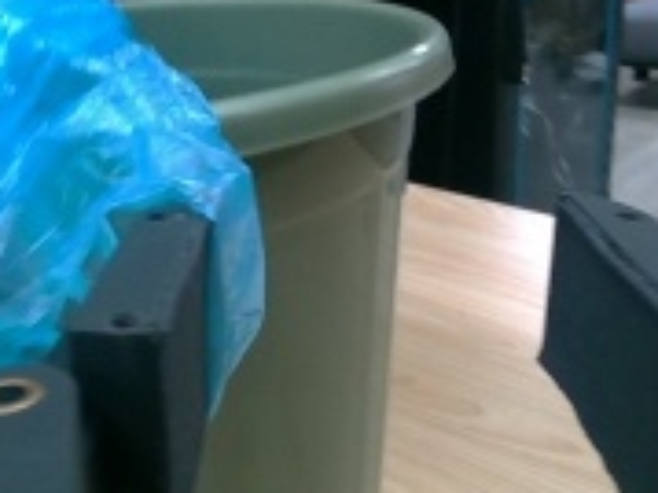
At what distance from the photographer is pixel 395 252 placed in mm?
225

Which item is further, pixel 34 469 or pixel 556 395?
pixel 556 395

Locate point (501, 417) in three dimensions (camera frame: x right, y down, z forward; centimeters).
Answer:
(8.3, 8.1, 38.7)

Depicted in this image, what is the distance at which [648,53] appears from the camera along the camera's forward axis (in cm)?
317.6

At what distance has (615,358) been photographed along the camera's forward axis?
0.089 metres

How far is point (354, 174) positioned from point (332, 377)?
56 millimetres

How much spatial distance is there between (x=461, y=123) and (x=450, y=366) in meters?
1.228

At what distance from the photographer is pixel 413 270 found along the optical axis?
1.769 ft

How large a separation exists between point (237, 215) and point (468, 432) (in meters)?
0.286

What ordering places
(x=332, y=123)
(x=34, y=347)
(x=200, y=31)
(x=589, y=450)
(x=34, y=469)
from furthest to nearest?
1. (x=589, y=450)
2. (x=200, y=31)
3. (x=332, y=123)
4. (x=34, y=347)
5. (x=34, y=469)

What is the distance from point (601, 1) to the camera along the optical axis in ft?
6.128

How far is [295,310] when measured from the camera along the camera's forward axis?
0.614 feet

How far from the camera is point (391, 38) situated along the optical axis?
24.1cm

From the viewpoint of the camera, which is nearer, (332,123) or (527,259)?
(332,123)

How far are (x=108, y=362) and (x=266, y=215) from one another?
3.79 inches

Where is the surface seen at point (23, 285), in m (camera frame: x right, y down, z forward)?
(-0.040, 0.005, 0.105)

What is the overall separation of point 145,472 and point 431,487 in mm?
284

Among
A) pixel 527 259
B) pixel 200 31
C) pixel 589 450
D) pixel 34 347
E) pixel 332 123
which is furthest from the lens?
pixel 527 259

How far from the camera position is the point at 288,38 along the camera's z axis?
277mm

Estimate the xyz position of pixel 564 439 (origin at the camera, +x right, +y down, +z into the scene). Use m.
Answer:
(0.107, 0.088, 0.369)

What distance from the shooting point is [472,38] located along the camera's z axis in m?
1.526

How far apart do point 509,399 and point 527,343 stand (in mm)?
55

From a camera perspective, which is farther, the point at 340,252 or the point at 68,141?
the point at 340,252
